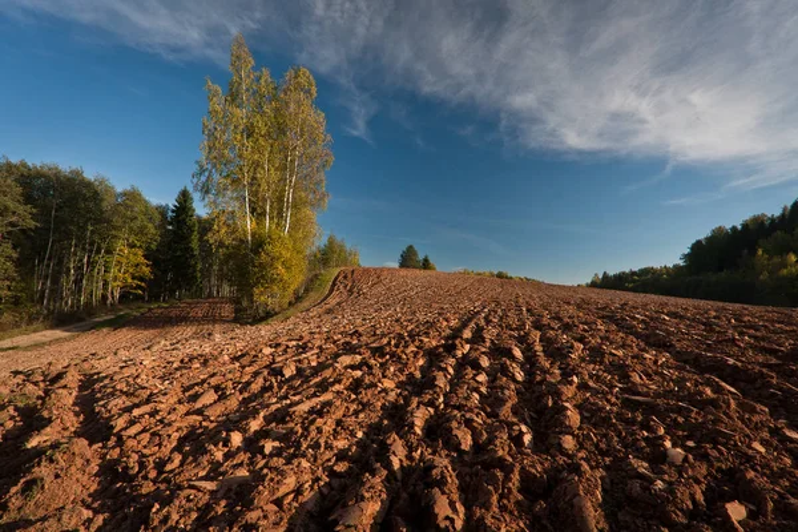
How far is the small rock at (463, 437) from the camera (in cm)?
351.0
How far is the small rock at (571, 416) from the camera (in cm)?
375.3
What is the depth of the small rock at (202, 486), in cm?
289.1
